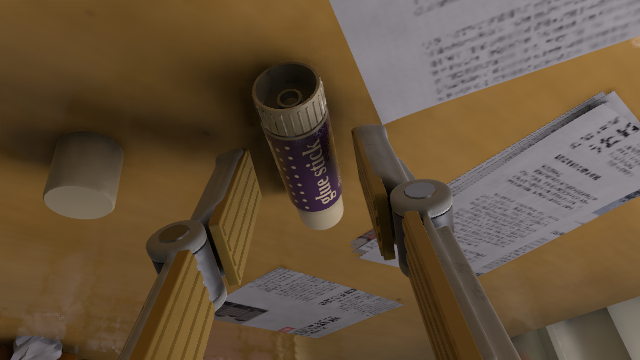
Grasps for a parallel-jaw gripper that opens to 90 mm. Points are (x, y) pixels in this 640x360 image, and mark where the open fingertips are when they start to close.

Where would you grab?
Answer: [[252, 157], [360, 137]]

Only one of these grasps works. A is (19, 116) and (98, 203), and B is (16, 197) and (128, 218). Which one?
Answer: A

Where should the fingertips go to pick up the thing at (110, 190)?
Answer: [[21, 148], [148, 173]]

